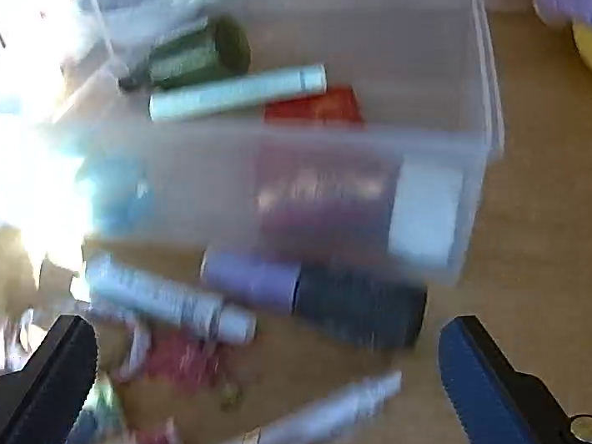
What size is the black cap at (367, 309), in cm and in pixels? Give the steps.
Physical span ≈ 4.6 cm
Opposite edges: (296, 292), (421, 323)
Span in the image = √((421 - 296)² + (323 - 292)²) = 129 px
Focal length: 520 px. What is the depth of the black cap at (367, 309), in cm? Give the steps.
Depth = focal length × physical span / span in the image = 520 × 4.6 / 129 = 18.5 cm
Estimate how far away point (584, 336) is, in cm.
16.4
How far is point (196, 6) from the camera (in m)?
0.312
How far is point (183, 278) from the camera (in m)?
0.223
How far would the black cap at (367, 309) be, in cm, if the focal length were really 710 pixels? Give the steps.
Depth = focal length × physical span / span in the image = 710 × 4.6 / 129 = 25.3 cm
